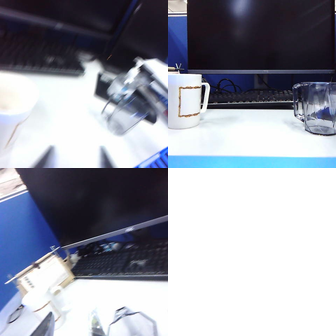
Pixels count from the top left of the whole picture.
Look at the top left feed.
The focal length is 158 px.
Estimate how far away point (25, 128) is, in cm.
33.4
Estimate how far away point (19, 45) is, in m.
0.50
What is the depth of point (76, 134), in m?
0.39
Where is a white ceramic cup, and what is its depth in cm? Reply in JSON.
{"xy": [1, 112], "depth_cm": 19.7}
